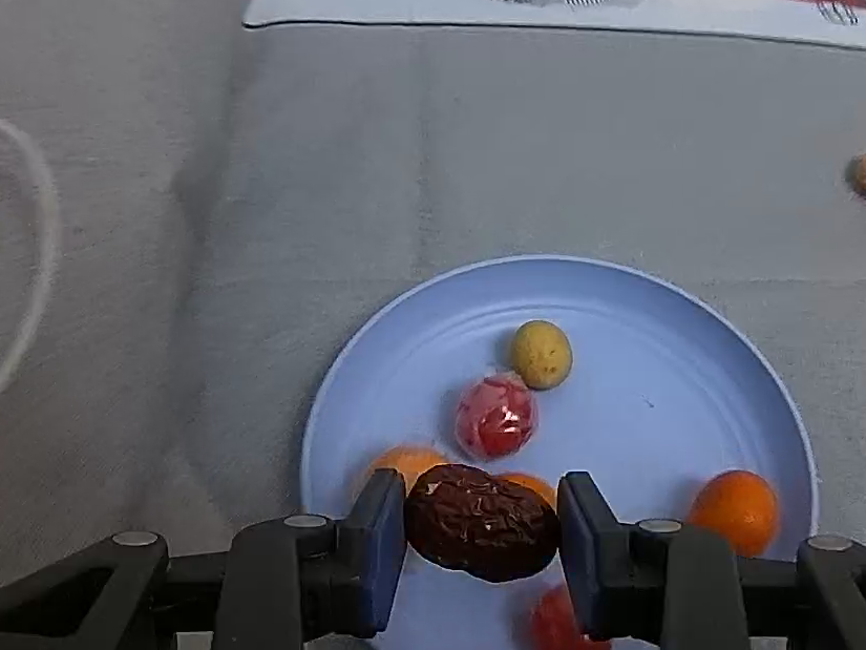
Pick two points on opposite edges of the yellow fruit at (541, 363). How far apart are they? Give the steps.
Physical size ≈ 2.8 cm
Endpoints: (541, 320), (541, 390)
Apparent size = 390 - 320 = 70 px
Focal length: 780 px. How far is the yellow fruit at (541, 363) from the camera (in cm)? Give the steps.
Distance = focal length · physical size / apparent size = 780 · 2.8 / 70 = 31.2 cm
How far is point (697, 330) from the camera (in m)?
0.332
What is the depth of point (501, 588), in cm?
27.3
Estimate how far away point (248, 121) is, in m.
0.416
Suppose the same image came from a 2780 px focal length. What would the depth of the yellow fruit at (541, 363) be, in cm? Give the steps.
Distance = focal length · physical size / apparent size = 2780 · 2.8 / 70 = 111.2 cm
